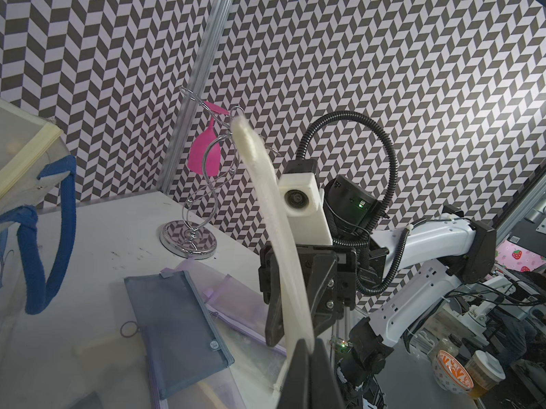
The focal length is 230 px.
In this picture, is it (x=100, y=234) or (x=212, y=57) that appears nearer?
(x=100, y=234)

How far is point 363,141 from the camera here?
673 mm

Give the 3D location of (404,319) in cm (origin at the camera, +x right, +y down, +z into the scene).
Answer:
(26.4, 21.6, 42.6)

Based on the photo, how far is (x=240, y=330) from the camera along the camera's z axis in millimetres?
485

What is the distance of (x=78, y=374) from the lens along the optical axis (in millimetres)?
330

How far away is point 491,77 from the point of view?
0.55m

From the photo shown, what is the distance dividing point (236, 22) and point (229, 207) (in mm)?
521

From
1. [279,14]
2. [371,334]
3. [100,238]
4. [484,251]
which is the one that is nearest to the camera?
[484,251]

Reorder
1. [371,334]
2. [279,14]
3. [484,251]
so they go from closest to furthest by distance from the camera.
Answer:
[484,251] < [371,334] < [279,14]

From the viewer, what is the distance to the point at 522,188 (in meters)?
0.58

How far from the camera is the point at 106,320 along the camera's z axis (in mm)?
403

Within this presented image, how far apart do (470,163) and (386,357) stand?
21.43 inches

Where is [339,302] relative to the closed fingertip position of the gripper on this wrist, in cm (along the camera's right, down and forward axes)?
(5.9, 3.8, 13.1)

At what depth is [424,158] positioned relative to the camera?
633 millimetres

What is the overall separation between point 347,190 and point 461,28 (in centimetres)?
60.7

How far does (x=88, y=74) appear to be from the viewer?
20.70 inches

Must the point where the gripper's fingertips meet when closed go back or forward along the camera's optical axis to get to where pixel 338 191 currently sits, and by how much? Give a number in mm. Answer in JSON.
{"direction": "forward", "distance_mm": 181}

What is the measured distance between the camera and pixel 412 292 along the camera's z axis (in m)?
0.43

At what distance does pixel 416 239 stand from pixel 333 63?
51.5 centimetres

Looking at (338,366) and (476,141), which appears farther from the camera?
(476,141)

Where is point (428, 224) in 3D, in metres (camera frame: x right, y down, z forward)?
(0.263, 0.032, 0.363)

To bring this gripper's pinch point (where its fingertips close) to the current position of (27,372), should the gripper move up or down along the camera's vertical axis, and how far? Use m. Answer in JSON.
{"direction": "down", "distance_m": 0.145}

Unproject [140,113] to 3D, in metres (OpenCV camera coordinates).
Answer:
(-0.361, -0.233, 0.682)

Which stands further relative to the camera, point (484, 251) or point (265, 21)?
point (265, 21)

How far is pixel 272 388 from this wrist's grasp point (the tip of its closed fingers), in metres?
0.43

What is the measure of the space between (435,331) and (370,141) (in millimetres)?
711
